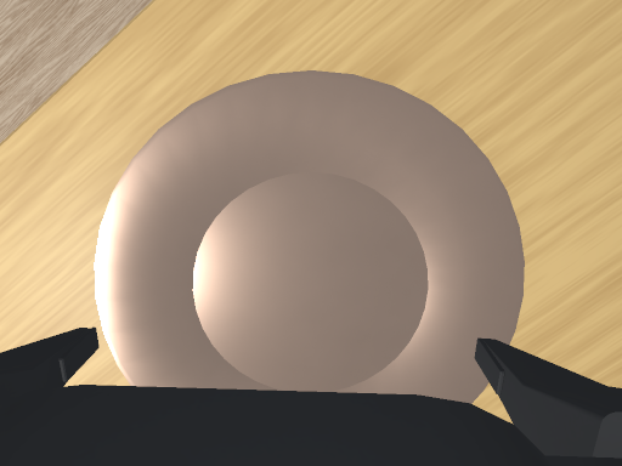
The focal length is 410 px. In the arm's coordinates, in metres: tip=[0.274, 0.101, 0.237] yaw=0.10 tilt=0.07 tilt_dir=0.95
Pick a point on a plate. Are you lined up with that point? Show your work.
Plate: at (309, 245)
Going straight down, the gripper lands at: (295, 221)
Offset right in the image ≈ 0.008 m
Offset up in the image ≈ -0.016 m
Image right, in the arm's axes = (cos(yaw), sin(yaw)) = (cos(0.10), sin(0.10)) = (0.995, 0.100)
Image up, in the arm's axes = (-sin(yaw), cos(yaw)) = (-0.100, 0.995)
Move = offset right * image right + offset up * image up = 0.008 * (0.995, 0.100) + (-0.016) * (-0.100, 0.995) = (0.010, -0.015) m
New position = tip + move = (0.274, 0.101) + (0.010, -0.015) = (0.284, 0.086) m
Distance to move = sqrt(0.010^2 + (-0.015)^2) = 0.018 m
Lined up (within 0.02 m)? 0.018 < 0.02, so yes
